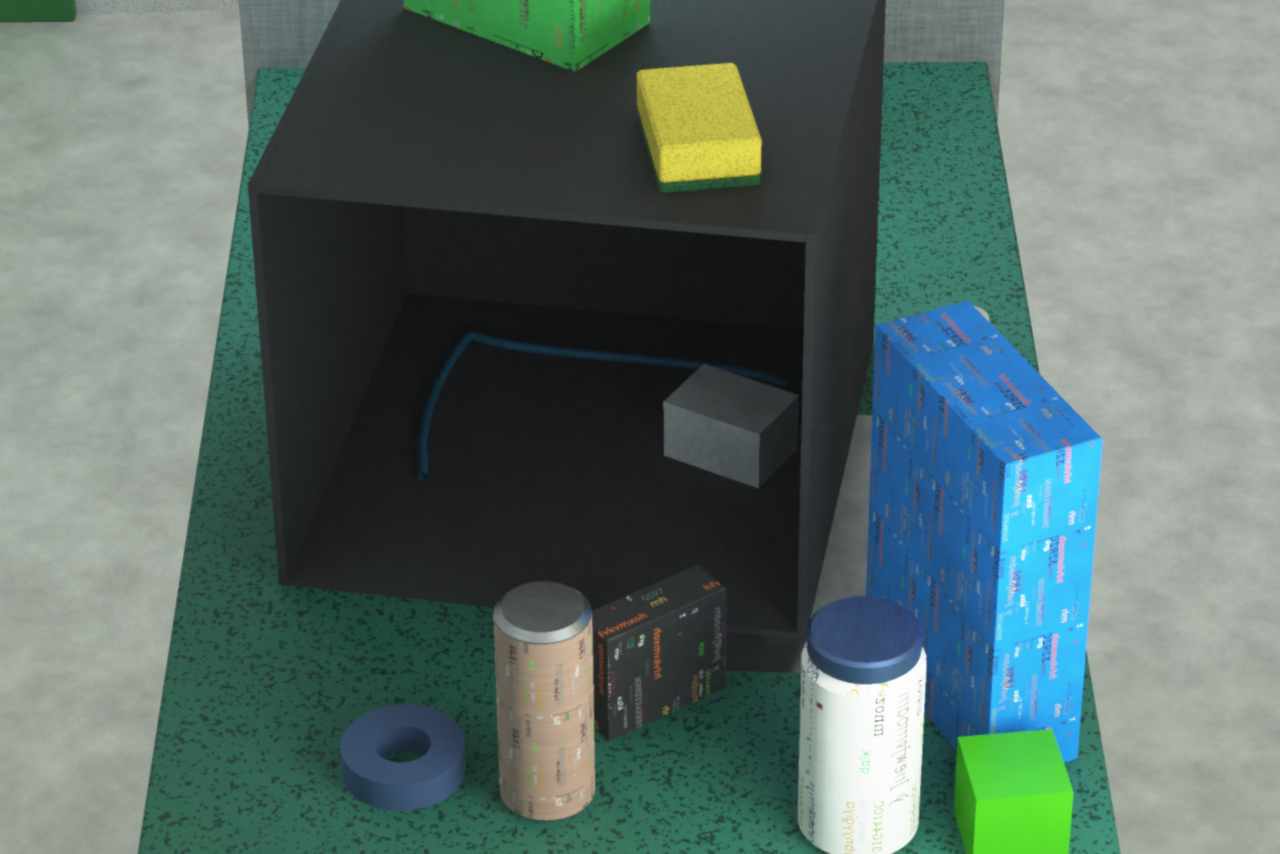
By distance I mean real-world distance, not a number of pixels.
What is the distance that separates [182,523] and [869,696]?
6.258ft

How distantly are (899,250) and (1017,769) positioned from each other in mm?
611

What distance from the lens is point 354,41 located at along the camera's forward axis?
2.215 metres

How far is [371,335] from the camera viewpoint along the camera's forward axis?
2.404m

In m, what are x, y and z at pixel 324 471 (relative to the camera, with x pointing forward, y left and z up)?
(2.311, 0.196, -0.028)

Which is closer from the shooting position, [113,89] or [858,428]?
[858,428]

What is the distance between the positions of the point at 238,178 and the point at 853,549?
217.7 centimetres

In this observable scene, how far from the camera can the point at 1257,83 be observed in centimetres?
449.7

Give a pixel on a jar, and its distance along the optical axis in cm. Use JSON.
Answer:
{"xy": [861, 726], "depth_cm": 198.0}

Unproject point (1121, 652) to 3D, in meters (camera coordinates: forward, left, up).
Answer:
(3.603, -0.465, -0.218)

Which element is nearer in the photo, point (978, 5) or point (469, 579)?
point (469, 579)

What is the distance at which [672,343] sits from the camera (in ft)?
8.027

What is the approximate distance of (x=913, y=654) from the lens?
1.971 m

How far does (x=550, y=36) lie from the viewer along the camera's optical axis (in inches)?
85.87

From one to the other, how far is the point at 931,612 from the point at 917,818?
12.2 cm

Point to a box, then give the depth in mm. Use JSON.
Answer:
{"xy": [983, 523], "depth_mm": 2004}

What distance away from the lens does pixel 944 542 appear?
81.00 inches

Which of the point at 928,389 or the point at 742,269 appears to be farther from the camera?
the point at 742,269

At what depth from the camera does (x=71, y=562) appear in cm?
373.1
